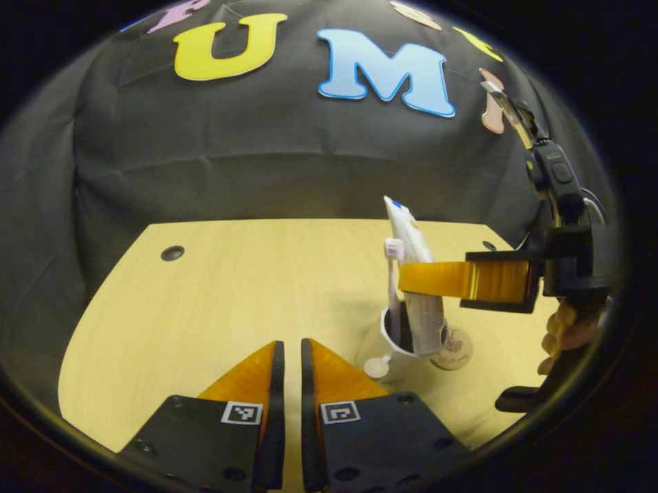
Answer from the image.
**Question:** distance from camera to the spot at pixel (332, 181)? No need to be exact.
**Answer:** Around 22 inches.

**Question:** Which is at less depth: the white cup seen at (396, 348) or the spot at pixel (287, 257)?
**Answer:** The white cup seen at (396, 348).

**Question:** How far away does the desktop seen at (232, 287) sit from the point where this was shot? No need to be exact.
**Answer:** Around 14 inches.

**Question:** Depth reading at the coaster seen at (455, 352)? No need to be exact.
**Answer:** Around 11 inches.

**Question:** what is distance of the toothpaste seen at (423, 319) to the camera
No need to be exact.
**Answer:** Around 7 inches.

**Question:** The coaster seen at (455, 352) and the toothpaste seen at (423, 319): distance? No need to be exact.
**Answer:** Around 8 inches.

